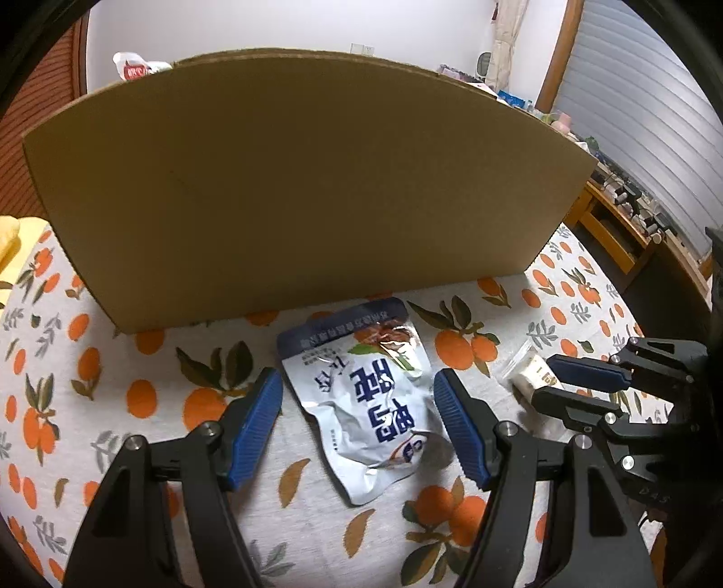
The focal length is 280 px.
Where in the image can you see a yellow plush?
(9,240)

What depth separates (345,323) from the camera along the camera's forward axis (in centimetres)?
13.1

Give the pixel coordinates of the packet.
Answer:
(533, 373)

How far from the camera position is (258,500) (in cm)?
8.7

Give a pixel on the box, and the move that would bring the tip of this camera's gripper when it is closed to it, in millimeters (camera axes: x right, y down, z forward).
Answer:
(294,190), offset (-22, -73, -41)

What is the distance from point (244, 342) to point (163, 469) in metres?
0.081

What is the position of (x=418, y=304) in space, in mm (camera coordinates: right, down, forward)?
(36, 3, 168)

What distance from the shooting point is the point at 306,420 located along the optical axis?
114 mm

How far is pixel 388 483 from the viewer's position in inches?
3.89

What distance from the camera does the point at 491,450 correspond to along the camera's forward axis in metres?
0.066

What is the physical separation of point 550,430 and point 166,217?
8.61 inches

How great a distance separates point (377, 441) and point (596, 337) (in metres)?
0.231

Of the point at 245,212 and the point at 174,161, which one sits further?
the point at 245,212

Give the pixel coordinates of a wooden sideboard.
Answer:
(630,229)

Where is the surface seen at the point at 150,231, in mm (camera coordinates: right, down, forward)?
(-77, -25, 78)

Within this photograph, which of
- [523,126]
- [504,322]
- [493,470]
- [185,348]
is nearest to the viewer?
[493,470]

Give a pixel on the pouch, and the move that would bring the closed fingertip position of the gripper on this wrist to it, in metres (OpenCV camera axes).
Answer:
(366, 398), offset (0.003, 0.005, -0.023)

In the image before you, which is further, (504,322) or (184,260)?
(504,322)

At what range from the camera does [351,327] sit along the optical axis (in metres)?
0.131

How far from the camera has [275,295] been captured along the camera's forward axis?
13.3 centimetres

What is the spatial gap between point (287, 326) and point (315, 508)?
0.091 m

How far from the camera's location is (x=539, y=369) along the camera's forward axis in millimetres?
129
